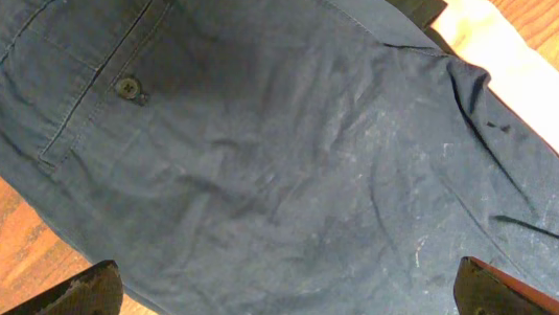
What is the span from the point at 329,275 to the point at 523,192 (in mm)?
177

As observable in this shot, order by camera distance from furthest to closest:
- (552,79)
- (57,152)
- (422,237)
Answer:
(552,79), (422,237), (57,152)

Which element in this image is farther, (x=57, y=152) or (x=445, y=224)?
(x=445, y=224)

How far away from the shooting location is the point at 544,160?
0.279 m

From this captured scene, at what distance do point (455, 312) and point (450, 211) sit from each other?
3.14 inches

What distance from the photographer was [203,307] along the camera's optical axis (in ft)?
0.788

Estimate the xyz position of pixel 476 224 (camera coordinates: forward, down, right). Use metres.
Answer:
(0.267, 0.054, 0.158)

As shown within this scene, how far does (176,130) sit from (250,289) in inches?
4.99

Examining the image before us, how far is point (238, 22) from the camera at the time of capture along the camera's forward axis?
0.827 ft

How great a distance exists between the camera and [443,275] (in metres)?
0.260

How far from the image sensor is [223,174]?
24.7cm

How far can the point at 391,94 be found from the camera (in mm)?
260

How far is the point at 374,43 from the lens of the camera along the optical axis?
25.9cm

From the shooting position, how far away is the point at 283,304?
0.248 m

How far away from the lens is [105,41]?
9.52 inches

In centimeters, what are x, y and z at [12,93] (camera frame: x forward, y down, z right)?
(23.3, -4.3, -18.2)

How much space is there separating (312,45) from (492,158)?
6.78 inches

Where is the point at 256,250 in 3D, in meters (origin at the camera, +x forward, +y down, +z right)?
(0.247, 0.068, -0.017)

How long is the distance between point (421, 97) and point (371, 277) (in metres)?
0.144

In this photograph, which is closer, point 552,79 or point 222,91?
point 222,91

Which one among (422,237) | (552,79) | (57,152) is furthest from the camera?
(552,79)

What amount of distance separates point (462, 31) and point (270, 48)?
0.170 meters

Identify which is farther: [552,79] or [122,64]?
[552,79]
